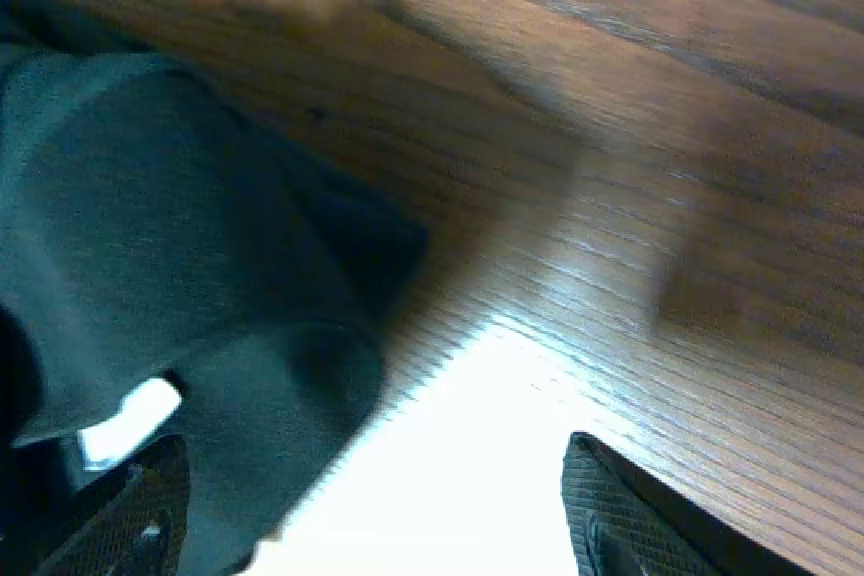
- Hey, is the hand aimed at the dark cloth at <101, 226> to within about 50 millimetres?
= No
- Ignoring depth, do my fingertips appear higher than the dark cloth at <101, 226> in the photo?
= No
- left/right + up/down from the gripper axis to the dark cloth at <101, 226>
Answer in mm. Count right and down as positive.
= (-58, -37)
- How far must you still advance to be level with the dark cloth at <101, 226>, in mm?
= 34
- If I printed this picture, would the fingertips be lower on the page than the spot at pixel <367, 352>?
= Yes
